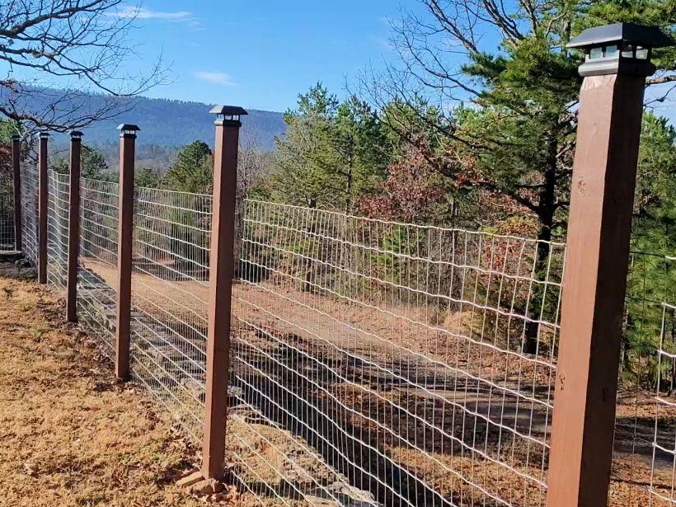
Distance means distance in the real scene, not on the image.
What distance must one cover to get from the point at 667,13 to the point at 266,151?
30969 mm

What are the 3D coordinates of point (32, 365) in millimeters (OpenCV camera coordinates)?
(-2405, 883, 4803)

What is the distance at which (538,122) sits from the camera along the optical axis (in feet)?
30.5

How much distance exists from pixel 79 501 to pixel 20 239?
8.41 m

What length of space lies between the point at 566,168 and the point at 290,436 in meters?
8.18

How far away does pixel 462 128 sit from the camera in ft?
46.6

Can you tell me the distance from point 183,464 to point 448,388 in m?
4.11

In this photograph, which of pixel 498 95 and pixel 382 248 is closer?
pixel 382 248

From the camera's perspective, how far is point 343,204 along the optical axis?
82.2 ft

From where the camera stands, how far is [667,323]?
256 inches

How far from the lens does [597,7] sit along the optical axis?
678cm

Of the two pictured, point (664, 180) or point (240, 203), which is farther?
point (664, 180)

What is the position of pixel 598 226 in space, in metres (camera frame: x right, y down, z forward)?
(0.52, -0.05, 1.26)

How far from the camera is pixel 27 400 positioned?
412 cm

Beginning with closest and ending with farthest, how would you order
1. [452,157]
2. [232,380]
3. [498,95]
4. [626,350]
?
1. [626,350]
2. [232,380]
3. [498,95]
4. [452,157]

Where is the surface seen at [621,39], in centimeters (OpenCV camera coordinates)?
(52, -40, 117)

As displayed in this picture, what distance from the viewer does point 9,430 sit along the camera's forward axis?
11.9 ft

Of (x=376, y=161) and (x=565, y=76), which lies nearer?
(x=565, y=76)

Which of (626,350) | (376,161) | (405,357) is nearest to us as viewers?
(405,357)

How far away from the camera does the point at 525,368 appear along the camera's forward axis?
526 centimetres

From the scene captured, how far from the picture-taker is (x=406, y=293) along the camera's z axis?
2.18 meters

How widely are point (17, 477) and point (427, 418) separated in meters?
4.29

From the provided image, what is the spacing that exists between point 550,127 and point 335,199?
16.8 m
